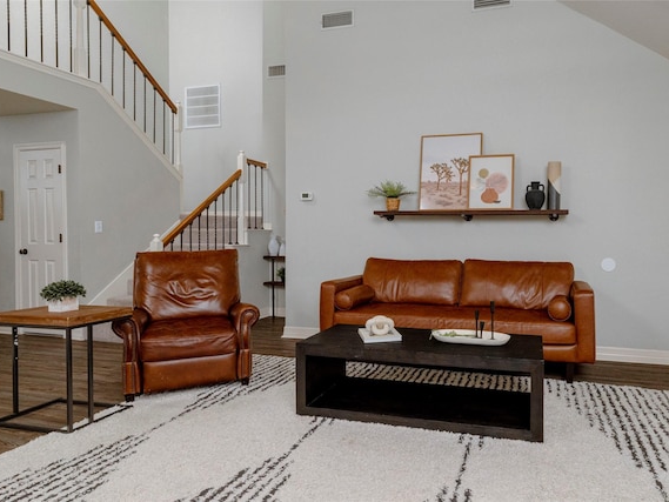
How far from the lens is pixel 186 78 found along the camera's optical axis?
898cm

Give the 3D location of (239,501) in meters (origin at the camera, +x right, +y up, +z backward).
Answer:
(-0.38, -1.00, -2.21)

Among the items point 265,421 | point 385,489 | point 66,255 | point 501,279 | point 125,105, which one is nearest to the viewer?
point 385,489

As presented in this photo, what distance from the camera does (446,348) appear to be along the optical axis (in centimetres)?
308

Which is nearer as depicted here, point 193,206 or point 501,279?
point 501,279

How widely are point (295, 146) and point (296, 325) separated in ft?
6.18

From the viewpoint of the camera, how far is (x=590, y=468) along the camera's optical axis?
2.52m

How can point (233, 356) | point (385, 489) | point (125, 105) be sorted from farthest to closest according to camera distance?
point (125, 105)
point (233, 356)
point (385, 489)

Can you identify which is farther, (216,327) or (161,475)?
(216,327)

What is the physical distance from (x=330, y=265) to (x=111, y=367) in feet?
7.49

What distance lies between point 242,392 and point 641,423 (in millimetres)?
2447

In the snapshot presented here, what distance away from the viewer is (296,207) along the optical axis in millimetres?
5836

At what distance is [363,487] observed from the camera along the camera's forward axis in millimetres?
2327

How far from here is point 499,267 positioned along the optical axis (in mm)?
4807

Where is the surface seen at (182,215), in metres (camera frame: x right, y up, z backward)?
(-2.15, 0.50, -7.86)

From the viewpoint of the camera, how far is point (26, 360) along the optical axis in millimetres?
4843

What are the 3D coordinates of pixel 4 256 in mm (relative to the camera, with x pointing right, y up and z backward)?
(-3797, -68, -6400)

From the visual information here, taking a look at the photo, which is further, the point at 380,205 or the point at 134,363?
the point at 380,205

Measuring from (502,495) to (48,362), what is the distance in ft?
13.2

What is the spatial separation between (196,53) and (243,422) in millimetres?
7285

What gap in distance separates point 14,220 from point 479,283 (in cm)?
516

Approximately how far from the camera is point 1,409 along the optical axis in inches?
137

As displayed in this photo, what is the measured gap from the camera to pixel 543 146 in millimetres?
4986
